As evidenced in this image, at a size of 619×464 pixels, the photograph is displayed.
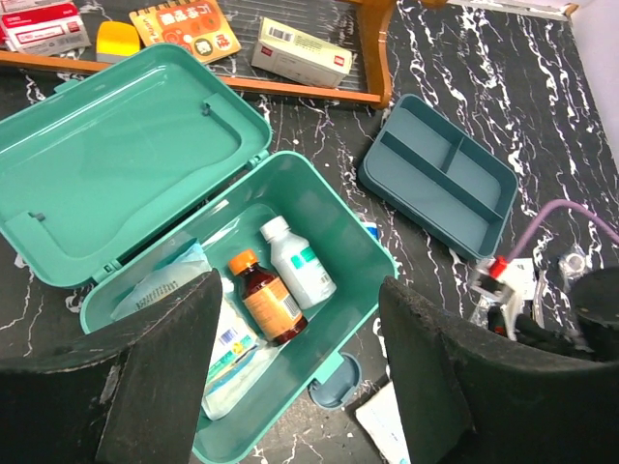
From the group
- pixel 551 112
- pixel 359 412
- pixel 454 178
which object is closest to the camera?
pixel 359 412

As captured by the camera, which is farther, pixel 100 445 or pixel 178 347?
pixel 178 347

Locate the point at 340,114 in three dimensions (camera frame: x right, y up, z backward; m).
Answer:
(0.051, 0.161, -0.508)

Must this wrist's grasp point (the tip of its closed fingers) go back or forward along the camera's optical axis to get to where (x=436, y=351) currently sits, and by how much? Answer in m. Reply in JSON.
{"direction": "back", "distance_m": 0.065}

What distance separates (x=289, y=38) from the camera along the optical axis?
0.437m

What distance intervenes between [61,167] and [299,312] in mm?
251

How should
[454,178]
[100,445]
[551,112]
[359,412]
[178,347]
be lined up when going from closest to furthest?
[100,445] < [178,347] < [359,412] < [454,178] < [551,112]

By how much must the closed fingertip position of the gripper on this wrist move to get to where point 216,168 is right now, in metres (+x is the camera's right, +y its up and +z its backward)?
(-0.071, 0.075, -0.171)

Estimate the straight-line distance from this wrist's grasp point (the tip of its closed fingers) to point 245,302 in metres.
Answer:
0.242

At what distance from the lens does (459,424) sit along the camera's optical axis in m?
0.071

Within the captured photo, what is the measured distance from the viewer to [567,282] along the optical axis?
54.4 centimetres

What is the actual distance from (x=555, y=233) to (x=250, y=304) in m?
0.493

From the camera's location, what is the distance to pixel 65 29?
15.31 inches

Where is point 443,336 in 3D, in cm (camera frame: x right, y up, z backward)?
(3.2, -2.3, -8.5)

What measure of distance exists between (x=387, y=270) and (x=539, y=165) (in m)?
0.429

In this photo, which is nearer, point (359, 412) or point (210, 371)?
point (210, 371)

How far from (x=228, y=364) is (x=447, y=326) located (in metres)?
0.284

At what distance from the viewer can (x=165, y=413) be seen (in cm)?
9.3

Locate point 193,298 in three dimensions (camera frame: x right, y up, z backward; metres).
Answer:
(-0.033, -0.019, -0.115)

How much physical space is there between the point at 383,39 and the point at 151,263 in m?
0.415

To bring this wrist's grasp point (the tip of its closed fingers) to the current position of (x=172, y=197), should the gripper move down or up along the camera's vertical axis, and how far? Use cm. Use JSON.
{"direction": "up", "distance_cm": 4.9}

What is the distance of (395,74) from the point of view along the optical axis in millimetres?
555

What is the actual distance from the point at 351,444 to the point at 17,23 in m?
0.551

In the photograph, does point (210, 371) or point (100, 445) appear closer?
point (100, 445)

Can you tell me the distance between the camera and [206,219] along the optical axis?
0.334 meters

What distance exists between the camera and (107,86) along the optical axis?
0.341 metres

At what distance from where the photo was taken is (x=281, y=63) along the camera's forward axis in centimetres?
45.7
